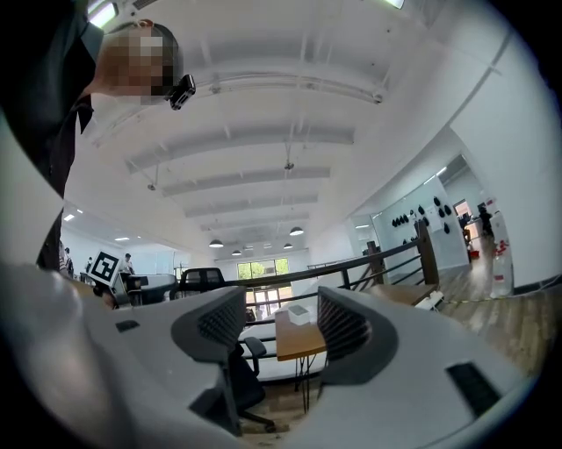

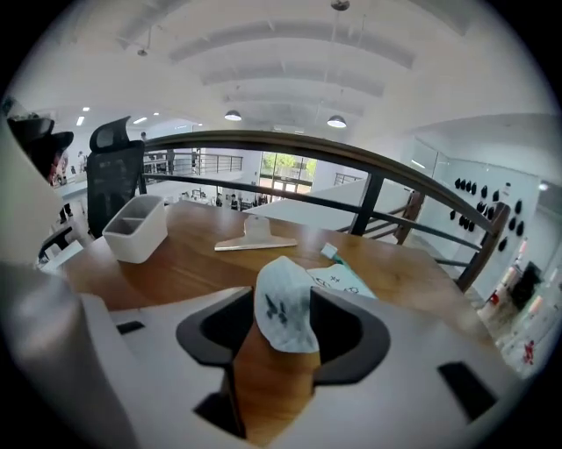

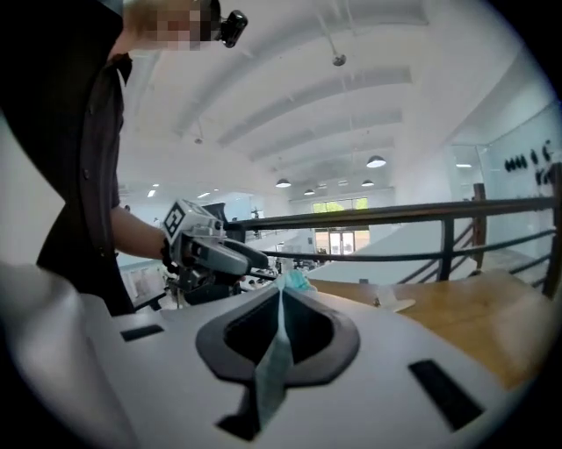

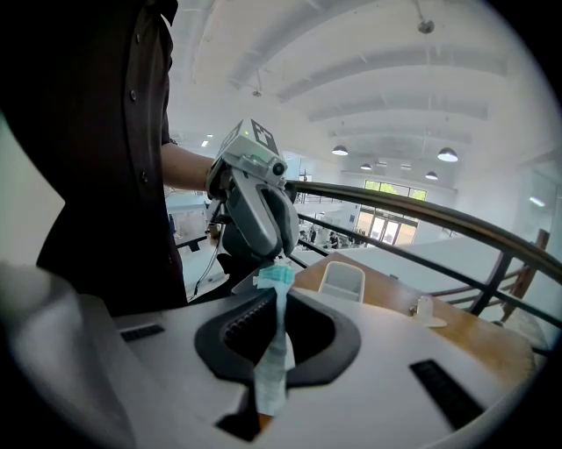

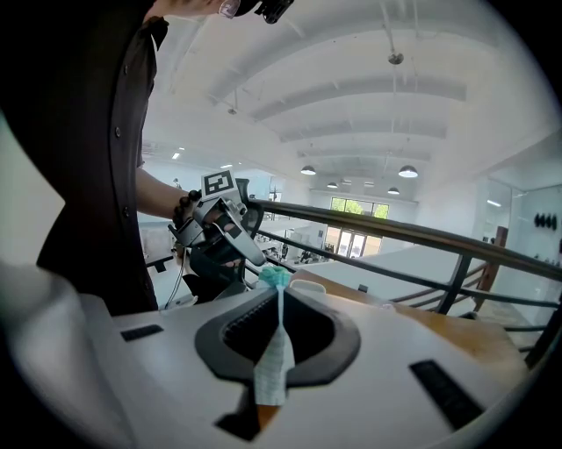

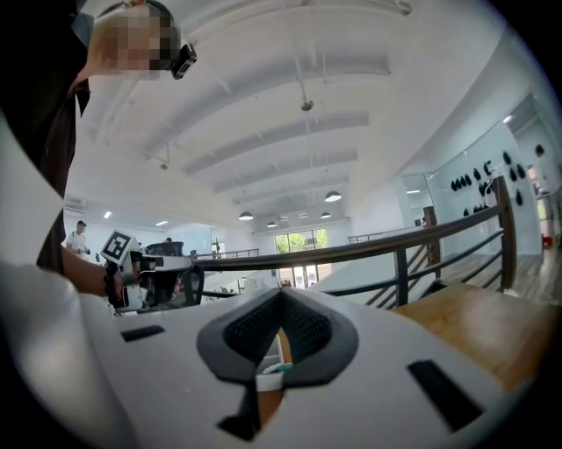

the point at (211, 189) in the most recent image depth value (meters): 5.07
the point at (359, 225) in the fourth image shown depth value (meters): 6.97
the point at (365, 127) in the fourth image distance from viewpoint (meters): 3.70
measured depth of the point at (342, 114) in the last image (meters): 2.46
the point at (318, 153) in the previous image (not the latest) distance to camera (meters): 5.22
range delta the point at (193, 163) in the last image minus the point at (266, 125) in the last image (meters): 0.73
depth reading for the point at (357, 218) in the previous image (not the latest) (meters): 0.56
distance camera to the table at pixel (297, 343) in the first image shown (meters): 0.46
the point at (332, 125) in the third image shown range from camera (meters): 3.40
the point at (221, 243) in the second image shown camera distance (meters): 0.25
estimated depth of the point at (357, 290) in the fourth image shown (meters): 0.26
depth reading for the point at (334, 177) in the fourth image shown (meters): 6.51
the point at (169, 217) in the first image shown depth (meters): 4.03
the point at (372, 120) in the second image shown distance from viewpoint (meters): 3.04
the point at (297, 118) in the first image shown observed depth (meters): 2.29
